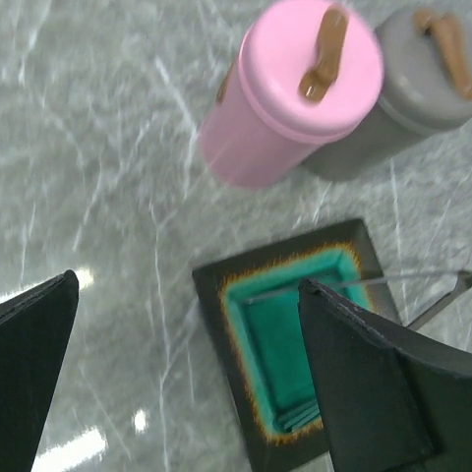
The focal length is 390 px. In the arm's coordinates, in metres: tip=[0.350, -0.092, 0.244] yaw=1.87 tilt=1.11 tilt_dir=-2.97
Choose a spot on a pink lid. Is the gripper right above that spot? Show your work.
Pink lid: pixel (278, 48)
Where the gripper would land: (138, 306)
Gap right in the picture ≈ 0.076 m
Gap up in the picture ≈ 0.172 m
Picture right, in the arm's axes = (cos(yaw), sin(yaw)) = (cos(1.87), sin(1.87)) = (-0.295, 0.956)
Picture up, in the arm's axes = (-sin(yaw), cos(yaw)) = (-0.956, -0.295)
Move = gap right · picture right + gap up · picture up = 0.076 · (-0.295, 0.956) + 0.172 · (-0.956, -0.295) = (-0.187, 0.022) m
Target = tip + move = (0.350, -0.092) + (-0.187, 0.022) = (0.163, -0.070) m
Length of the move = √((-0.187)² + 0.022²) = 0.188 m
Lined up (within 0.02 m)? 0.188 ≥ 0.02, so no
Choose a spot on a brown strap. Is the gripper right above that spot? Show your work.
Brown strap: pixel (444, 29)
Where the gripper would land: (138, 306)
Gap right in the picture ≈ 0.207 m
Gap up in the picture ≈ 0.204 m
Picture right, in the arm's axes = (cos(yaw), sin(yaw)) = (cos(1.87), sin(1.87)) = (-0.295, 0.956)
Picture up, in the arm's axes = (-sin(yaw), cos(yaw)) = (-0.956, -0.295)
Move = gap right · picture right + gap up · picture up = 0.207 · (-0.295, 0.956) + 0.204 · (-0.956, -0.295) = (-0.256, 0.138) m
Target = tip + move = (0.350, -0.092) + (-0.256, 0.138) = (0.094, 0.046) m
Length of the move = √((-0.256)² + 0.138²) = 0.291 m
Lined up (within 0.02 m)? 0.291 ≥ 0.02, so no
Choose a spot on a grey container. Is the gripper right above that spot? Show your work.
Grey container: pixel (438, 84)
Where the gripper would land: (138, 306)
Gap right in the picture ≈ 0.207 m
Gap up in the picture ≈ 0.165 m
Picture right, in the arm's axes = (cos(yaw), sin(yaw)) = (cos(1.87), sin(1.87)) = (-0.295, 0.956)
Picture up, in the arm's axes = (-sin(yaw), cos(yaw)) = (-0.956, -0.295)
Move = gap right · picture right + gap up · picture up = 0.207 · (-0.295, 0.956) + 0.165 · (-0.956, -0.295) = (-0.219, 0.149) m
Target = tip + move = (0.350, -0.092) + (-0.219, 0.149) = (0.131, 0.057) m
Length of the move = √((-0.219)² + 0.149²) = 0.265 m
Lined up (within 0.02 m)? 0.265 ≥ 0.02, so no
